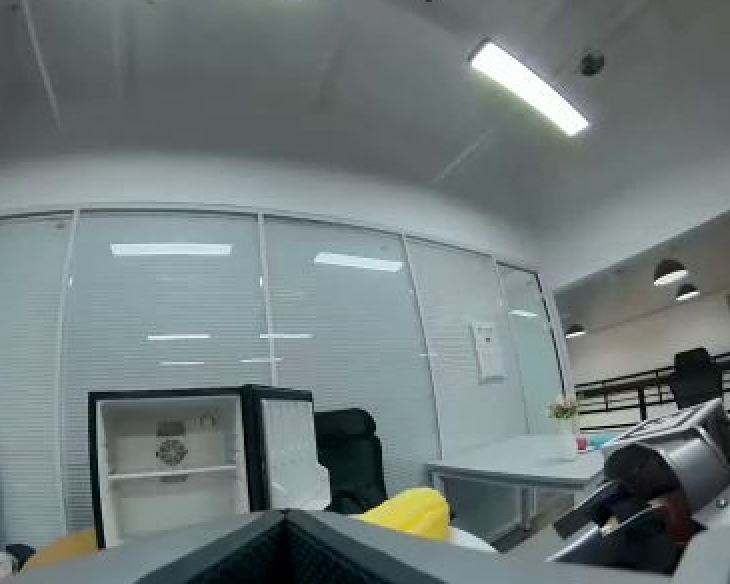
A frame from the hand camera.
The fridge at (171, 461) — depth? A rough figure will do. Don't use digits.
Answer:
Sixty-five centimetres.
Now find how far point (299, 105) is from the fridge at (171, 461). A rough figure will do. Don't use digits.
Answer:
Two hundred seventy-three centimetres.
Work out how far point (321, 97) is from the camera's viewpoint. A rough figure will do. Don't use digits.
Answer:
Two hundred fifty-one centimetres.
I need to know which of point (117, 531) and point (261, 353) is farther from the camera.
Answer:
Point (261, 353).
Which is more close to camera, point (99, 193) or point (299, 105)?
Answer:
Point (99, 193).
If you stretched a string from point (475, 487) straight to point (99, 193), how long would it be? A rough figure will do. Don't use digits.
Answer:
Two hundred ninety-seven centimetres.
